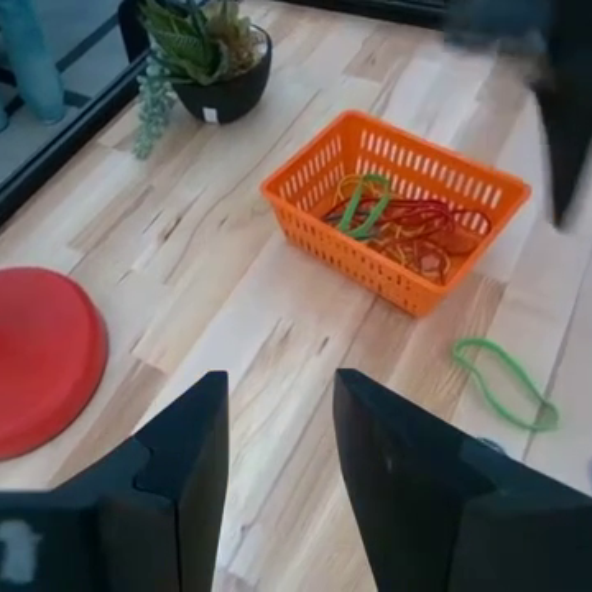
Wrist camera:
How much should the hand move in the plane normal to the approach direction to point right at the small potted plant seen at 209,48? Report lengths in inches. In gripper coordinates, pointing the fingers straight at the small potted plant seen at 209,48 calls for a shift of 1.4 inches to the left and 4.1 inches up.
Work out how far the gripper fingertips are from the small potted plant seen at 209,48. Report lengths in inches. The separation between the fingertips and the small potted plant seen at 209,48 measures 16.3 inches.
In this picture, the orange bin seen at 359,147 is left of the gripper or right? Relative to my fingers, the orange bin seen at 359,147 is on my right.
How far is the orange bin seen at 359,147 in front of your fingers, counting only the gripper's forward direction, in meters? The axial distance from the jaws to the orange bin seen at 359,147 is 0.354 meters.
